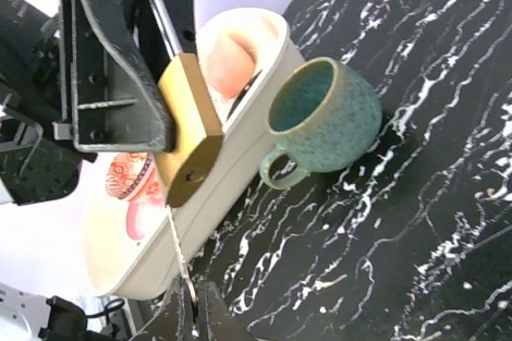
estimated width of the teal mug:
138 mm
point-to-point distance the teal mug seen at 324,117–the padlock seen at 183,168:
261 mm
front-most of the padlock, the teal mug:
the padlock
